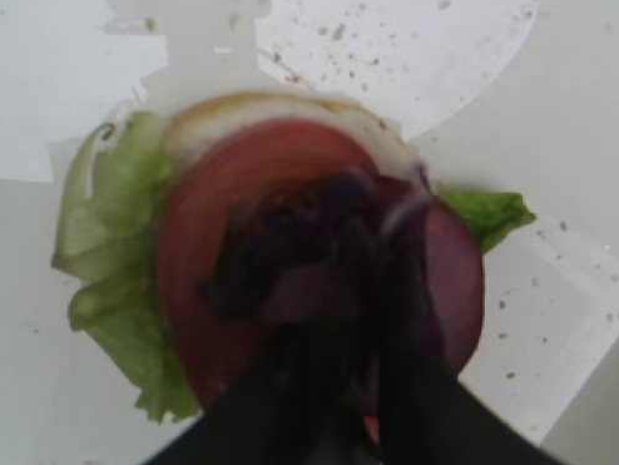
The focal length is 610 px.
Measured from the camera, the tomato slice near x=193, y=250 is 13.3 centimetres away.
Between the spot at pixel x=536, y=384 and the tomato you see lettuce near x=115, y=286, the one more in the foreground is the tomato you see lettuce near x=115, y=286.
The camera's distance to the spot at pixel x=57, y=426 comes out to 18.0 centimetres.
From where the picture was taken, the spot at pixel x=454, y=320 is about 14.2 centimetres away.
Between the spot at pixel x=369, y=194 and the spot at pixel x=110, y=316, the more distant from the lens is the spot at pixel x=110, y=316.
